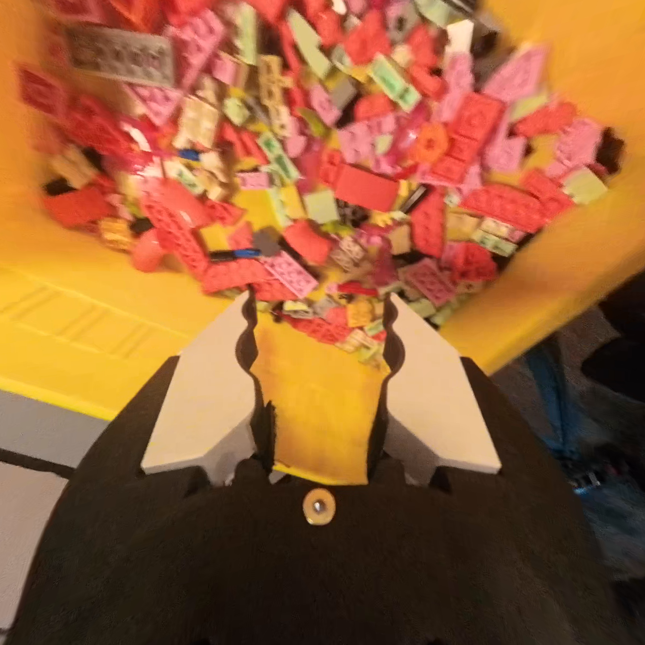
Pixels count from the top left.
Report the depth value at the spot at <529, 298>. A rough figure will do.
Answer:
15 cm
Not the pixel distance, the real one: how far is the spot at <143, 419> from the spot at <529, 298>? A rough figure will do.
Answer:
18 cm
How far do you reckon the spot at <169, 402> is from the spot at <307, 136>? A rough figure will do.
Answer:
13 cm
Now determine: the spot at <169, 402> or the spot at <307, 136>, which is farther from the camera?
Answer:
The spot at <307, 136>
